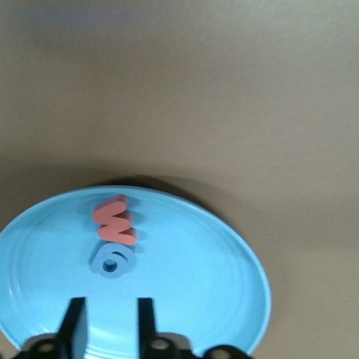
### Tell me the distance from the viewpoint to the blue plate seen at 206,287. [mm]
255

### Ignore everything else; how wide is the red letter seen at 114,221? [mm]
22

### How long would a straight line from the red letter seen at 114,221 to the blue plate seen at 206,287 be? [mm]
87

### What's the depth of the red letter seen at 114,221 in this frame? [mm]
227

